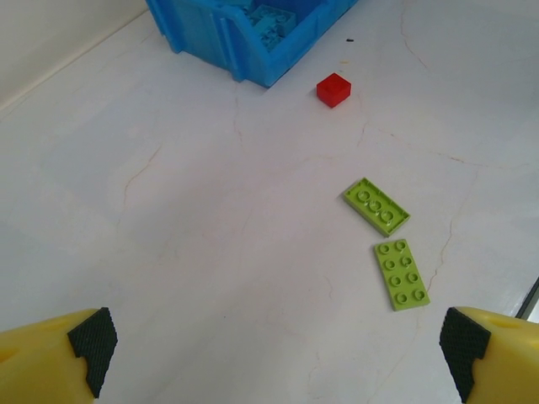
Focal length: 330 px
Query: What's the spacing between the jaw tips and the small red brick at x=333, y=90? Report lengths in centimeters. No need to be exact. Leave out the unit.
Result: 37
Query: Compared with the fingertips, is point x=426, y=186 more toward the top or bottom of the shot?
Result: top
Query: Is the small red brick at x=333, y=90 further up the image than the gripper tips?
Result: yes
